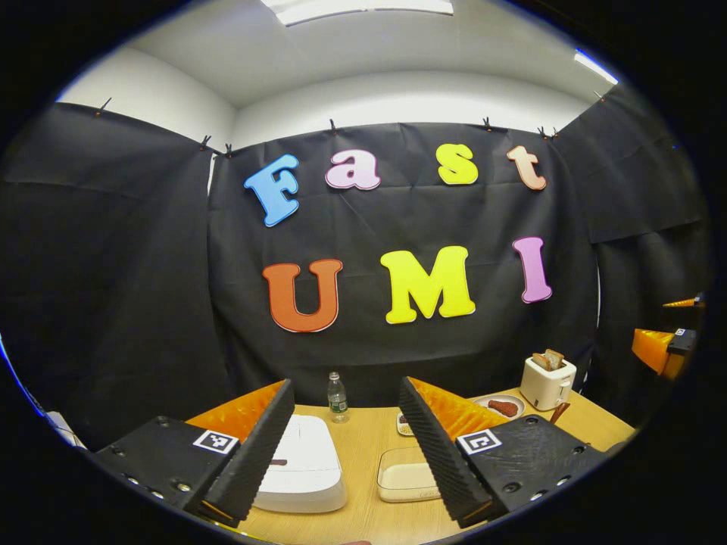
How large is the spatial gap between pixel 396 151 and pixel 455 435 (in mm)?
1075

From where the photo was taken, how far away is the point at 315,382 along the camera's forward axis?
805mm

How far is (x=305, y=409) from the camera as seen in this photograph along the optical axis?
0.71 meters

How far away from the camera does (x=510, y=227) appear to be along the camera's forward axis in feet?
2.64

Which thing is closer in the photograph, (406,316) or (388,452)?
(388,452)

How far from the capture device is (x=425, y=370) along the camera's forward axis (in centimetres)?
79.2

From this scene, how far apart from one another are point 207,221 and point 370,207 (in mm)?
707

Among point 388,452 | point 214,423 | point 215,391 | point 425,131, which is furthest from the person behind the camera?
point 425,131

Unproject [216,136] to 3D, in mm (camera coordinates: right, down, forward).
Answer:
(-957, -1028, 1136)

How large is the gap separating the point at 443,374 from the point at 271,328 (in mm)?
676

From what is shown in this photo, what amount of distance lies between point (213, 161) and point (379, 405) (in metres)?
1.47

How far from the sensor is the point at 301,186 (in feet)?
3.00

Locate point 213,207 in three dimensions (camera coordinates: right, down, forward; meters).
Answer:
(-0.669, -0.336, 0.895)

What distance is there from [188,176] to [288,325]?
2.731ft

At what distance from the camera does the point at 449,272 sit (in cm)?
82.8

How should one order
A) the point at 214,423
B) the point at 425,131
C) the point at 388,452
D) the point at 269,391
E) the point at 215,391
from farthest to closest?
the point at 425,131
the point at 215,391
the point at 388,452
the point at 269,391
the point at 214,423

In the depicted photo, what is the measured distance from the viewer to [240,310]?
0.86 meters

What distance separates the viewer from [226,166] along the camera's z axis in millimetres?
921

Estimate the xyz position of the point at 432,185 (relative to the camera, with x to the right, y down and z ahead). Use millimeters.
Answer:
(269, -384, 864)

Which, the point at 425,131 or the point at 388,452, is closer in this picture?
the point at 388,452

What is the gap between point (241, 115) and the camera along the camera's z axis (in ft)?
4.00

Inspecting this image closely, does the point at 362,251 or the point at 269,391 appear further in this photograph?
the point at 362,251

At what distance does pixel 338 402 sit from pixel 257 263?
25.60 inches
